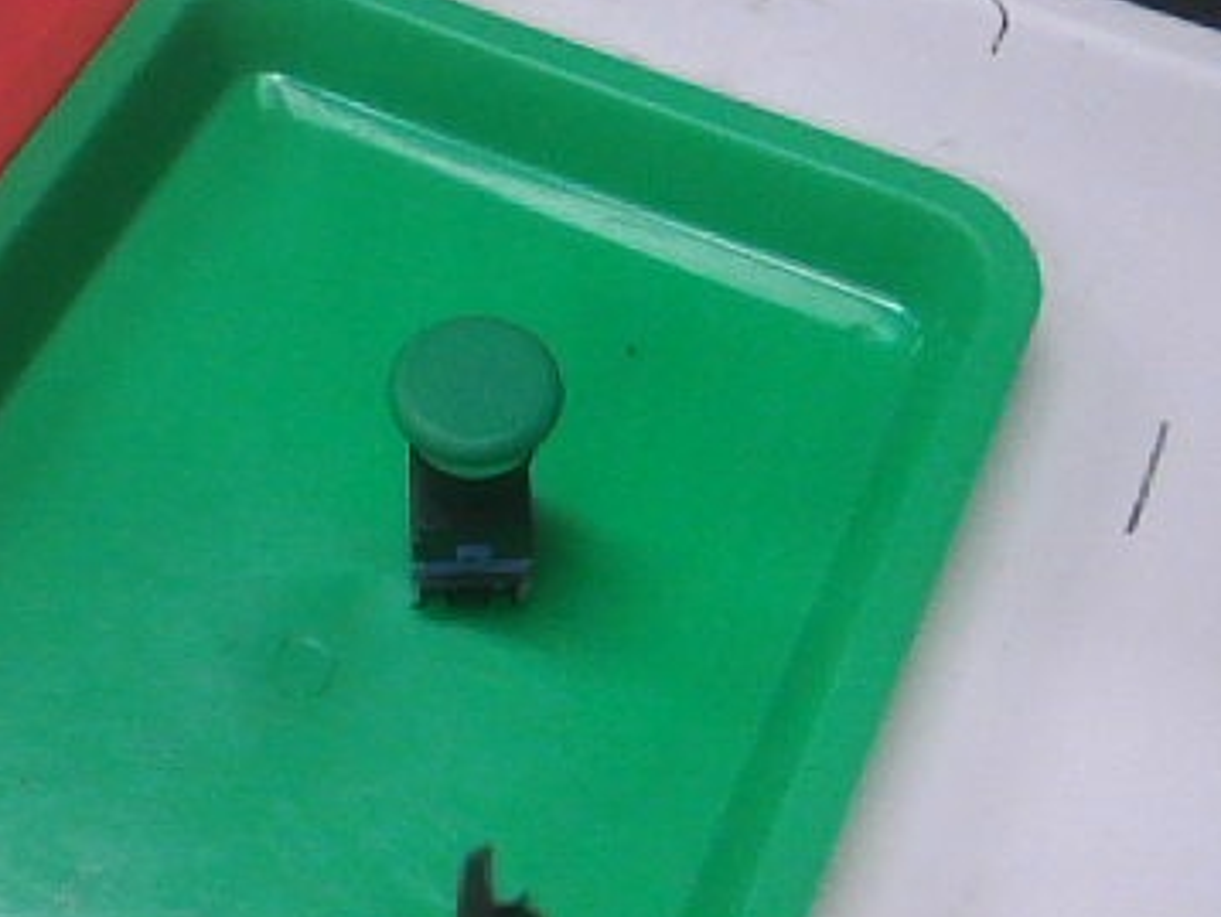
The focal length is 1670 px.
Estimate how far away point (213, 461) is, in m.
0.439
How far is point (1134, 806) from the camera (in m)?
0.401
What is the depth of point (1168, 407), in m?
0.454
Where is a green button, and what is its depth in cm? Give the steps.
Location: (479, 393)
Opposite edges: (417, 451), (533, 335)
Span in the image = √((533 - 417)² + (451 - 335)²) = 164 px
Physical span ≈ 3.7 cm
Depth = focal length × physical span / span in the image = 1670 × 3.7 / 164 = 37.7 cm
